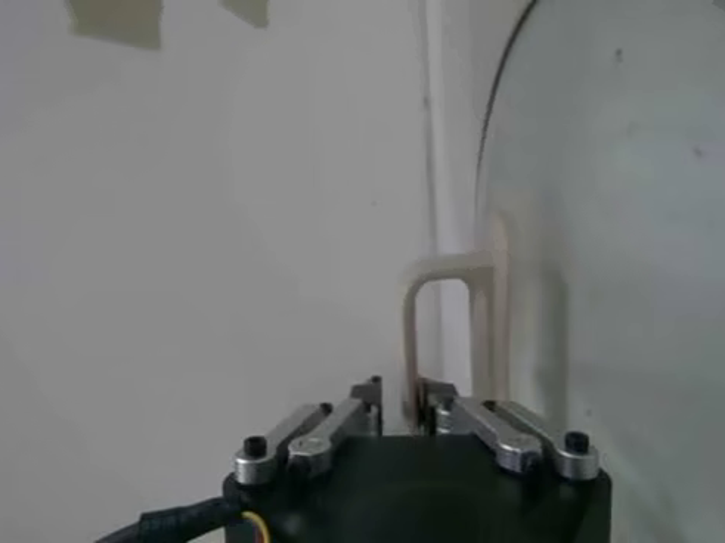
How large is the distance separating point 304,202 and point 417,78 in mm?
187

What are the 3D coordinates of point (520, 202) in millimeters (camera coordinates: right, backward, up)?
(83, -254, 36)

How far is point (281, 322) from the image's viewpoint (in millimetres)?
608

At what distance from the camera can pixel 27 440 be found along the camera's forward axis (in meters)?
0.648

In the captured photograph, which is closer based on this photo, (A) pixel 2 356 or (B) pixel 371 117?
(B) pixel 371 117

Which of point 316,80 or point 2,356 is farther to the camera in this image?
point 2,356

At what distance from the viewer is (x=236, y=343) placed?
2.013 feet

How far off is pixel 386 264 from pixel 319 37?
0.865 feet

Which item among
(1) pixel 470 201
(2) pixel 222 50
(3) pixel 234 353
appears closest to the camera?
(1) pixel 470 201

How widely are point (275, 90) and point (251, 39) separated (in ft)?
0.188

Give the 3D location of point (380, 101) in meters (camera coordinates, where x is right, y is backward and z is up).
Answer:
(0.020, -0.547, 0.190)

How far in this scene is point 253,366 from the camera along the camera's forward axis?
62.1 centimetres

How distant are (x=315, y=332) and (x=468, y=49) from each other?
1.237 ft

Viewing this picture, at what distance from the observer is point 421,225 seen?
58.2 centimetres

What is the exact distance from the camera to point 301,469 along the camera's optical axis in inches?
5.97

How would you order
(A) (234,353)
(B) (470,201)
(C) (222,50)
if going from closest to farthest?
(B) (470,201) < (C) (222,50) < (A) (234,353)

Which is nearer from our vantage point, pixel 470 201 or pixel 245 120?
pixel 470 201

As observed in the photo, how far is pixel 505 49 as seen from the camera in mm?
265

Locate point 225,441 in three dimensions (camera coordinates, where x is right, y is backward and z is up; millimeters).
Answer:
(-182, -645, -227)

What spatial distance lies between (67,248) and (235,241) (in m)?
0.201

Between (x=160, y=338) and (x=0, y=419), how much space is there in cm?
25.3

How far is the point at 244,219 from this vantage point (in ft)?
1.891

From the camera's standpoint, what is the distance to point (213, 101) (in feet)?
1.784
